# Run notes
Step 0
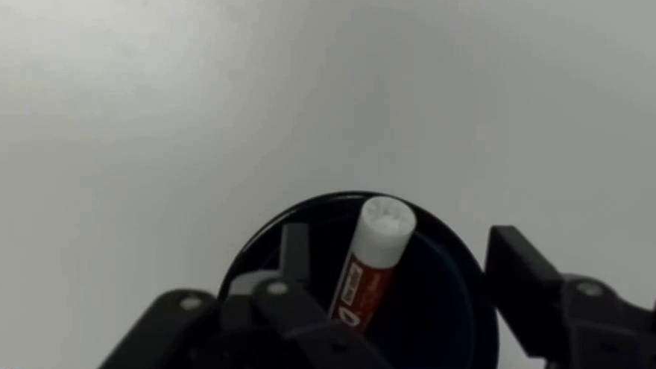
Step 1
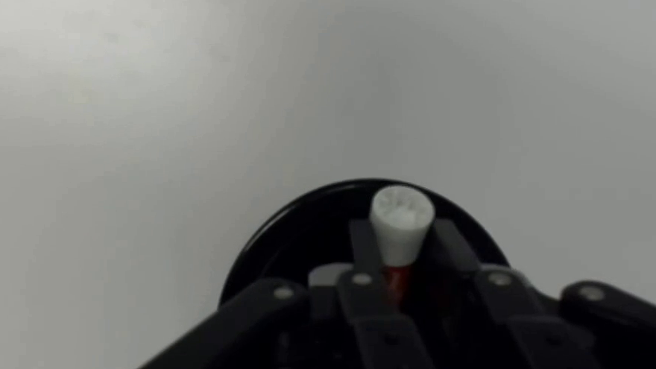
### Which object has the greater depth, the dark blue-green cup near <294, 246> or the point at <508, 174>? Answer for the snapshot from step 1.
the point at <508, 174>

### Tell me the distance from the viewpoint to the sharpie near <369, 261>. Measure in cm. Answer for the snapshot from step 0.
about 19.0 cm

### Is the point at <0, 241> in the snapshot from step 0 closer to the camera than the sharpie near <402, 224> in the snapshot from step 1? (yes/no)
no

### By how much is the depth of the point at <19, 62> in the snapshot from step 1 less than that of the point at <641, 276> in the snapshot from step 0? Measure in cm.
6.6 cm

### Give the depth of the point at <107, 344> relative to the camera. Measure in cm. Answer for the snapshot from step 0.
about 26.3 cm

